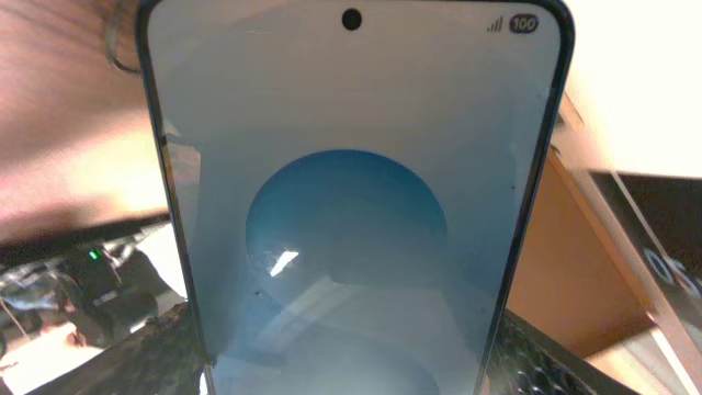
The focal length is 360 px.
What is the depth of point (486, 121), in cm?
6.5
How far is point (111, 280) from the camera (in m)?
0.506
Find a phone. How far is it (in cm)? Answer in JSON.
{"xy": [354, 113], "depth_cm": 6.5}
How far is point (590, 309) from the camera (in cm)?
87.4
